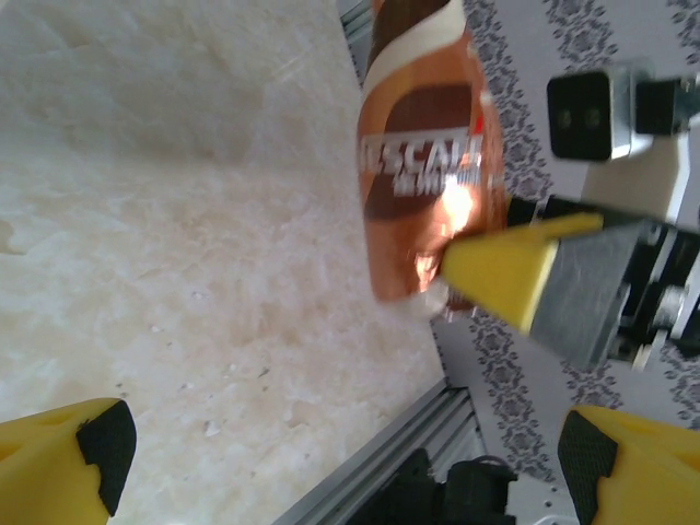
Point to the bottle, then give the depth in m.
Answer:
(421,175), 0.158 m

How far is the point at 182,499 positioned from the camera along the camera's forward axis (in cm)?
32.8

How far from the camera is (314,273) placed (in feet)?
1.733

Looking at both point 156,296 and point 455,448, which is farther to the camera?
point 455,448

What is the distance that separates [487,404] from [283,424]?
0.481 meters

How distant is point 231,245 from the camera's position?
1.423ft

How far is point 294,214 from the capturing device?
1.728 feet

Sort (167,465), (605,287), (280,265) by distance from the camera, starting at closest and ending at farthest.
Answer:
(605,287) < (167,465) < (280,265)

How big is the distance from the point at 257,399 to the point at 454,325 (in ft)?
1.575

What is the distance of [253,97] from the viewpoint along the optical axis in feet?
1.716

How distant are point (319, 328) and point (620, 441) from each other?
44.4cm

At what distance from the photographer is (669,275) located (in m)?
0.170

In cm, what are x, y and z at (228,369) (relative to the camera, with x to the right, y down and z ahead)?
(-10.5, 9.4, 39.2)

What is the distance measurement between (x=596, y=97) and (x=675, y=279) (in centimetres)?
8.4

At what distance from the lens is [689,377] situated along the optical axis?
1.947 feet

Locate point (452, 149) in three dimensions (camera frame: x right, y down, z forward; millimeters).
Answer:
(39, -42, 155)

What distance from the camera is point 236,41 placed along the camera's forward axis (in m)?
0.527

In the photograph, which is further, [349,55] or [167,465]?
[349,55]
